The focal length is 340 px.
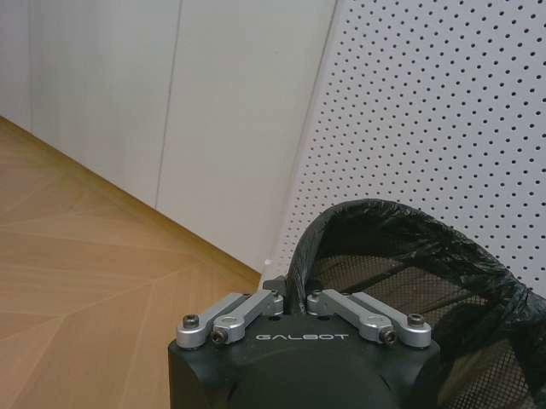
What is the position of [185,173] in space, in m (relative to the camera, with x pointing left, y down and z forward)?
(0.226, -0.090, 0.861)

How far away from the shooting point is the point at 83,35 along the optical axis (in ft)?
3.29

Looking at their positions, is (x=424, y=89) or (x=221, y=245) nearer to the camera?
(x=424, y=89)

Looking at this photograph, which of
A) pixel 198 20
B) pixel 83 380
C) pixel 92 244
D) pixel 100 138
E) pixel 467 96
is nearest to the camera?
pixel 467 96

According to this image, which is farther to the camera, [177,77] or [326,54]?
[177,77]

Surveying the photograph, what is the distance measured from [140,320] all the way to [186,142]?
428 millimetres

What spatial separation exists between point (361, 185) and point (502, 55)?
256mm

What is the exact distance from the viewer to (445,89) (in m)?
0.47

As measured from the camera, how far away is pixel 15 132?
1443mm

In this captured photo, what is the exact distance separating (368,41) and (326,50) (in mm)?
88

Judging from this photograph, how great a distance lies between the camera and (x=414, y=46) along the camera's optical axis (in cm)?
48.6

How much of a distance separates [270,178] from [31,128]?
1.11 meters

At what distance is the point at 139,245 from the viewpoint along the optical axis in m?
0.91

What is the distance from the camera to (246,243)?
78.9 centimetres

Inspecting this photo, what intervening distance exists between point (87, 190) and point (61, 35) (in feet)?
1.63

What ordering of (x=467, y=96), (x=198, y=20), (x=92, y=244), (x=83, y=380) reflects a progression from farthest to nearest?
(x=92, y=244), (x=198, y=20), (x=83, y=380), (x=467, y=96)

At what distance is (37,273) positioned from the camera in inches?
27.94

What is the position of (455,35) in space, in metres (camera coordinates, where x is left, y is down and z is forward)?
(-0.247, -0.237, 0.456)

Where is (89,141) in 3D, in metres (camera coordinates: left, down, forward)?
(0.600, -0.219, 1.086)

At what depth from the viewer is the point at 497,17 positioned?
1.404ft

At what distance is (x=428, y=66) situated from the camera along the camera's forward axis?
1.573 feet

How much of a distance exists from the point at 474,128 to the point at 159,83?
72.5 centimetres
